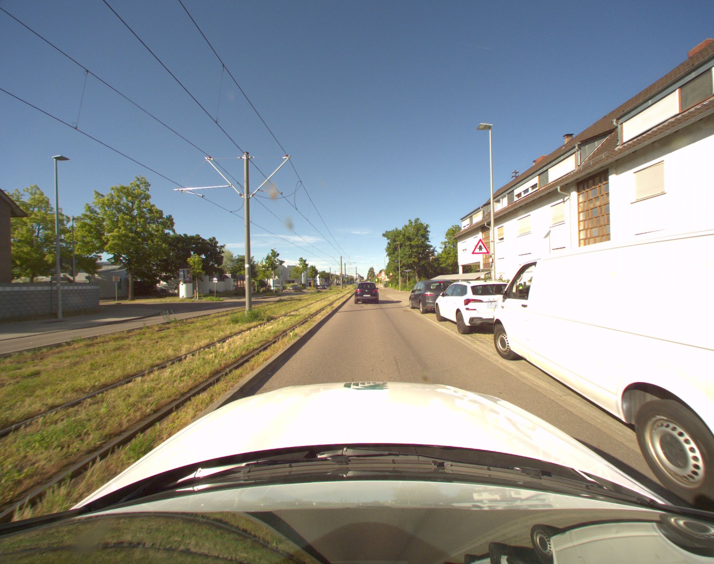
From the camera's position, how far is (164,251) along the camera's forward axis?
3191 cm

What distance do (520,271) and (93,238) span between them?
38.7 metres

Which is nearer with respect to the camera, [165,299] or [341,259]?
[165,299]

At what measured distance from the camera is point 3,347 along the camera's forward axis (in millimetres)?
8044

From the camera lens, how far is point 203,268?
3798cm

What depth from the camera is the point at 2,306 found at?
12526mm

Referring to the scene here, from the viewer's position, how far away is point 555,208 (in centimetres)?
1691

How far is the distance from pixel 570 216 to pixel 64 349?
2249 centimetres

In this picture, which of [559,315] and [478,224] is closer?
[559,315]

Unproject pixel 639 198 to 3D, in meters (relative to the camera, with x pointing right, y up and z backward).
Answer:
(12.19, 3.56, -11.73)

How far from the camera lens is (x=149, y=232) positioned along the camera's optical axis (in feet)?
111

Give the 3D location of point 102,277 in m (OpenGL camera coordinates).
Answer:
(-40.26, 0.44, -41.40)

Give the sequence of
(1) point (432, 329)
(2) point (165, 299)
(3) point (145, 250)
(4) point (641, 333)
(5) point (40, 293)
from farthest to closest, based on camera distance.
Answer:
(2) point (165, 299)
(3) point (145, 250)
(5) point (40, 293)
(1) point (432, 329)
(4) point (641, 333)

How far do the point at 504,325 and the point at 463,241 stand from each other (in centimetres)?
2970

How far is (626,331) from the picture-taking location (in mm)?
2215

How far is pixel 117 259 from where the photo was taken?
31009mm

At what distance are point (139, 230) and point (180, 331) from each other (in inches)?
1104

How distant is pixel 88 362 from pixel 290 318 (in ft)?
21.9

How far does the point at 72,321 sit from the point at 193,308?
8.13 metres

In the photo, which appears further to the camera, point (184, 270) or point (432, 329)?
point (184, 270)

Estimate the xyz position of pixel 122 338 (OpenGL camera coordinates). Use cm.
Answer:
(-759, -182, -848)

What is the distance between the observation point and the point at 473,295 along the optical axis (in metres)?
7.39

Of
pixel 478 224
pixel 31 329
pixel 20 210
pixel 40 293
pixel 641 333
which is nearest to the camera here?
pixel 641 333
